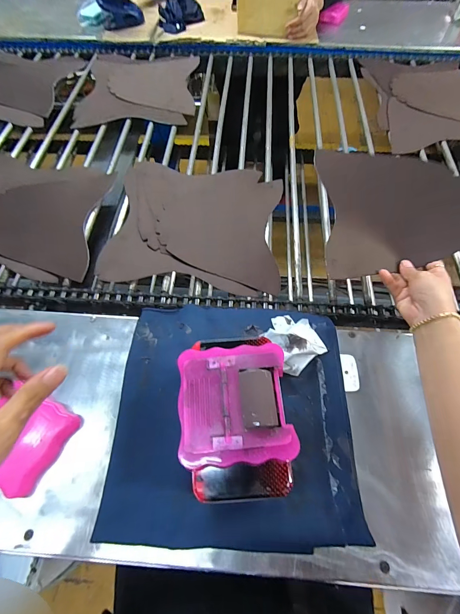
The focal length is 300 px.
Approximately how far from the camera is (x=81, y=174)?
2.161 ft

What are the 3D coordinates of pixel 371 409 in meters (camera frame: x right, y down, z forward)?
(0.190, 0.137, 0.401)

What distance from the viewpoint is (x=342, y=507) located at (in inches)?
13.51

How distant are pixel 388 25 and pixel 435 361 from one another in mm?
1097

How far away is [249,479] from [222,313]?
0.24m

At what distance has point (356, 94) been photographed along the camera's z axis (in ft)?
2.50

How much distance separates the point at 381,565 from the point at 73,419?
40.1cm

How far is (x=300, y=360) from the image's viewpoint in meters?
0.41

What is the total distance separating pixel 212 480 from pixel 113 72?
981 mm

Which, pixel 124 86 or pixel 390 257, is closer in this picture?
pixel 390 257

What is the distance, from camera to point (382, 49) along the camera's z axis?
85.5 cm

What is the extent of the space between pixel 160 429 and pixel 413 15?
1.36 meters

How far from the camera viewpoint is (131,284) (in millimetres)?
512

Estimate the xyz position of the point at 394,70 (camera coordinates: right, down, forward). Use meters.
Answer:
(0.445, -0.640, 0.806)

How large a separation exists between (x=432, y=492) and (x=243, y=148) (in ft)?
2.27

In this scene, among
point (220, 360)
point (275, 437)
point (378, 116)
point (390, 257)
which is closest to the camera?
point (275, 437)

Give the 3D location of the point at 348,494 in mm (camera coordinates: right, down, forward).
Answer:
(141, 222, 353)

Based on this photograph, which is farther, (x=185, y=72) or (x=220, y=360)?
(x=185, y=72)

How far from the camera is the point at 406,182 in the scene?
522 mm

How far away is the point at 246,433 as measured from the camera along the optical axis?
0.27 meters

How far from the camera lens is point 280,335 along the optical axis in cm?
40.0

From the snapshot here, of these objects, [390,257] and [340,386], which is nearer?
[340,386]

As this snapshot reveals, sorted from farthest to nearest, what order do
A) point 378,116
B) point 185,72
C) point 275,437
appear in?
point 185,72 → point 378,116 → point 275,437
